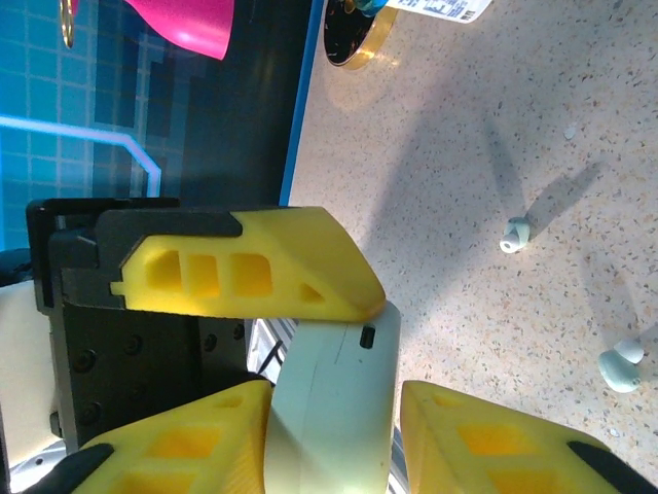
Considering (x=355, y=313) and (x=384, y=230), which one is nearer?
(x=355, y=313)

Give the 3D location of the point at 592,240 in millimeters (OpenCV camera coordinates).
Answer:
(153, -6, 232)

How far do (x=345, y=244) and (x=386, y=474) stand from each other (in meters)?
0.054

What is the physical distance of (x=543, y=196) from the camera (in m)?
0.262

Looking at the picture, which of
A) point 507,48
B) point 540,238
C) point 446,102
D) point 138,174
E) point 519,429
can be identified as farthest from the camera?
point 138,174

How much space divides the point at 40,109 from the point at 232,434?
669 mm

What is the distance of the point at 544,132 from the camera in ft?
0.865

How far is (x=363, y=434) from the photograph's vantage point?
8.0cm

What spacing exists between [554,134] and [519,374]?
160mm

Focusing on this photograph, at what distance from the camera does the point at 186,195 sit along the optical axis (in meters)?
0.680

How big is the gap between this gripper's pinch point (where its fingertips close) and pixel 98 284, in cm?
6.9

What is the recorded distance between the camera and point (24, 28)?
52.5cm

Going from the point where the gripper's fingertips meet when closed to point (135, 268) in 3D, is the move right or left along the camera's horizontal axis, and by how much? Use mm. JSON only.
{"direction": "left", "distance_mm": 50}

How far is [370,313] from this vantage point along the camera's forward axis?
0.307 ft

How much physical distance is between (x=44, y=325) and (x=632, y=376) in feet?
0.842

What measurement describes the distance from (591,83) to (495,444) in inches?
9.77

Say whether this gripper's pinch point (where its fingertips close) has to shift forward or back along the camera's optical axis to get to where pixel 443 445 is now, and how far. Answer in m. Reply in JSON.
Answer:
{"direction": "back", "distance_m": 0.031}

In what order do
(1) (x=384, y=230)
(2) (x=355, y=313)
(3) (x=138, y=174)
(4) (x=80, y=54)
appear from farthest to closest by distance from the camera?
(3) (x=138, y=174)
(4) (x=80, y=54)
(1) (x=384, y=230)
(2) (x=355, y=313)

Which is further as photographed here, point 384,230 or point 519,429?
point 384,230

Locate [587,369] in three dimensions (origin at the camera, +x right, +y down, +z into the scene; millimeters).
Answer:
(149, 69, 231)

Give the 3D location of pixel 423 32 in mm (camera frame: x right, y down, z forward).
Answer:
(88, -209, 382)

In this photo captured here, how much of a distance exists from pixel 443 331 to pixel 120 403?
26.7 cm

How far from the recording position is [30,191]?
58.4 cm

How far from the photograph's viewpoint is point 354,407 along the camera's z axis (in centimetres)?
8.1

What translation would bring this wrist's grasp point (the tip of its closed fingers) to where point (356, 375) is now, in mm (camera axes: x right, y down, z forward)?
(4, -9, -8)

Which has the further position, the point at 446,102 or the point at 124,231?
the point at 446,102

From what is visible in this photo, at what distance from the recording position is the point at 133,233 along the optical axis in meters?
0.099
